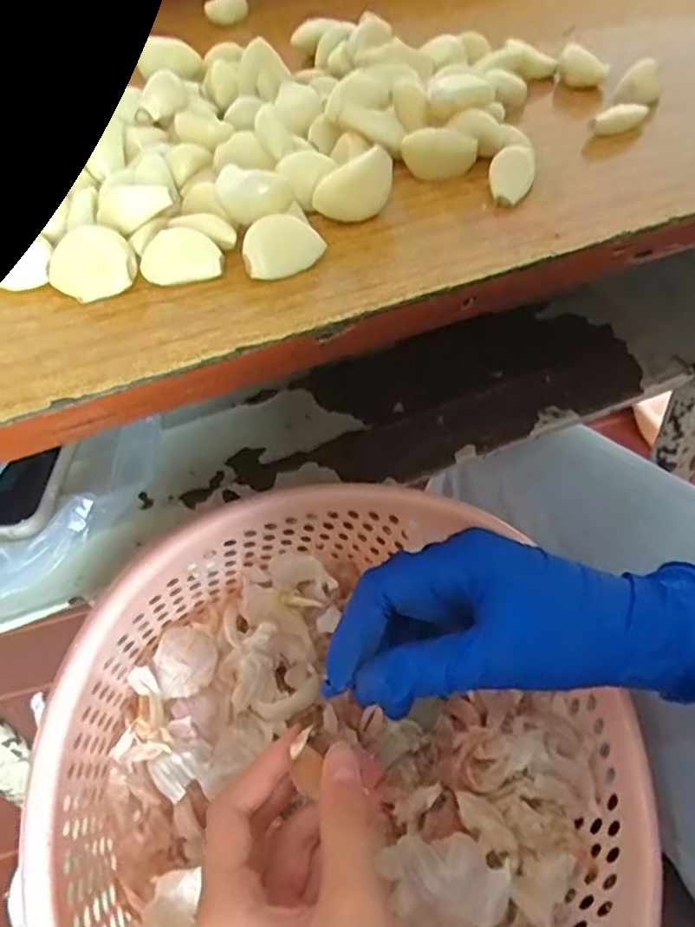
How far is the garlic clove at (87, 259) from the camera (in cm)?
21.4
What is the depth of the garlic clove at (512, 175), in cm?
23.7
